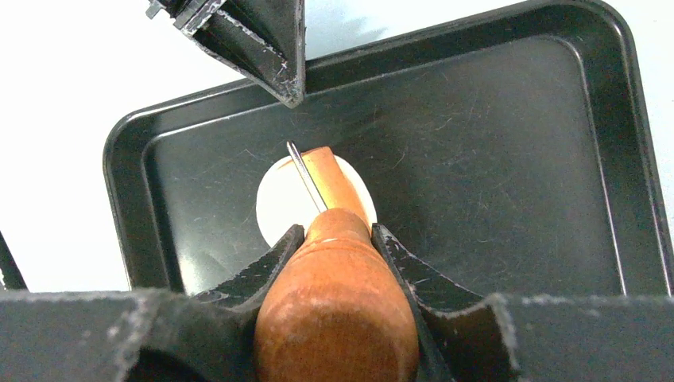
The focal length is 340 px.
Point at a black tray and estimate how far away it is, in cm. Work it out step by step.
Location: (481, 111)
Edges: (106, 147), (652, 147)
Size in pixels = 652 - 106 = 546 px
Real size ≈ 34.4 cm
Depth = focal length * real size / size in pixels = 340 * 34.4 / 546 = 21.4 cm
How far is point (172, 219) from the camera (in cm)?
26.5
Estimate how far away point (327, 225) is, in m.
0.124
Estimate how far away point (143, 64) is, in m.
0.262
